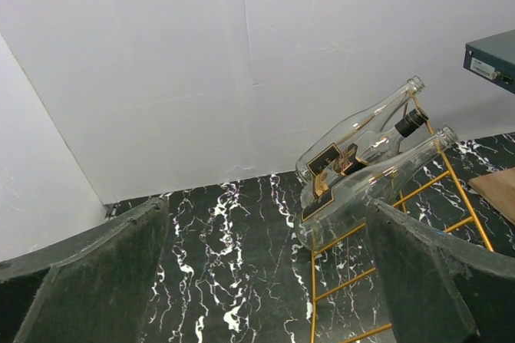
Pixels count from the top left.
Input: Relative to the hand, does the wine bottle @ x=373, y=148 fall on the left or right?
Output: Right
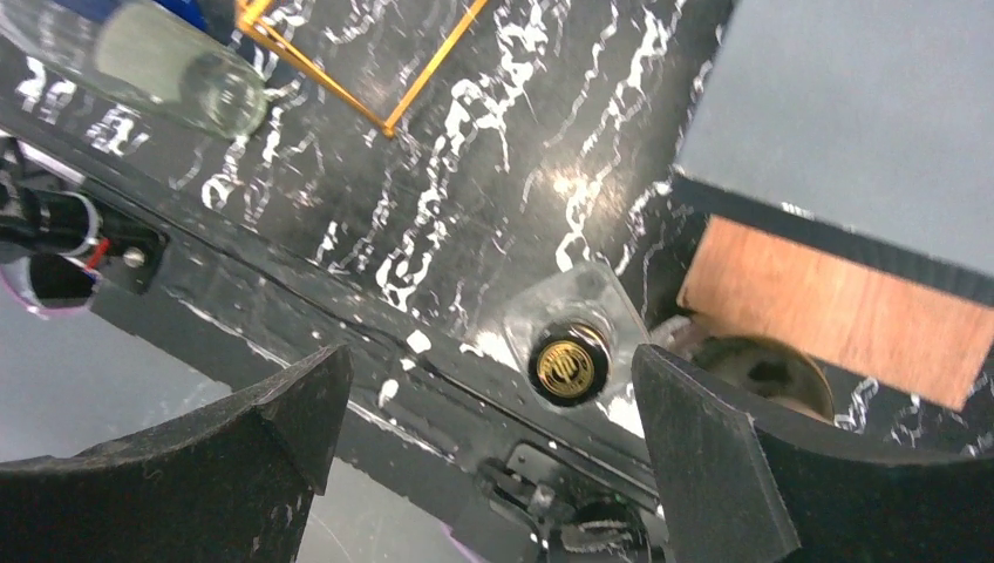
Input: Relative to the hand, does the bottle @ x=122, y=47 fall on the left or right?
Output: Left
